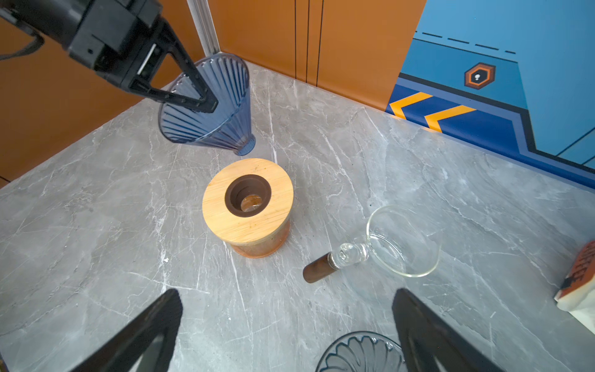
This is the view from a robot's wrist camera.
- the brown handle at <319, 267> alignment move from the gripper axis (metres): 0.037 right, then 0.114 down
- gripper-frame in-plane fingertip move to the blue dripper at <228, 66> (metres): 0.062 left, then 0.088 up
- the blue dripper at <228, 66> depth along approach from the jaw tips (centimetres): 18.3
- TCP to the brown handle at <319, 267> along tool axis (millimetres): 118
